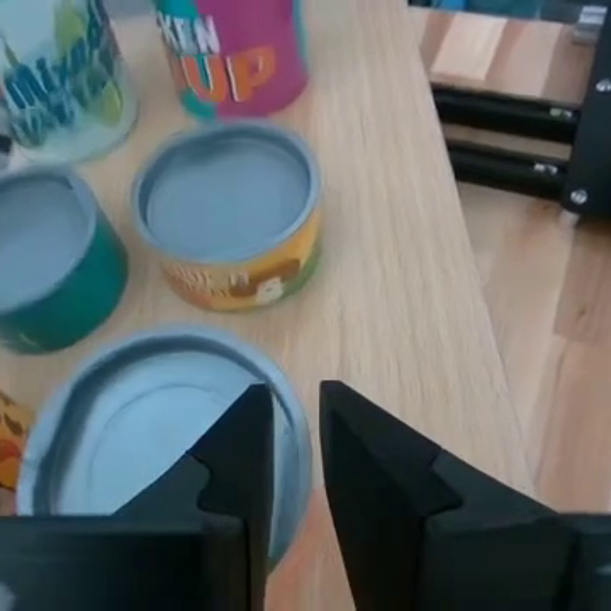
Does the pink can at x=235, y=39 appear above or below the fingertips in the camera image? above
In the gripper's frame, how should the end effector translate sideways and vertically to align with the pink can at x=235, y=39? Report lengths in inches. left by 0.5 and up by 3.2
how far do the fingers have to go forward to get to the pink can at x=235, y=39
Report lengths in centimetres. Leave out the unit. 13.8
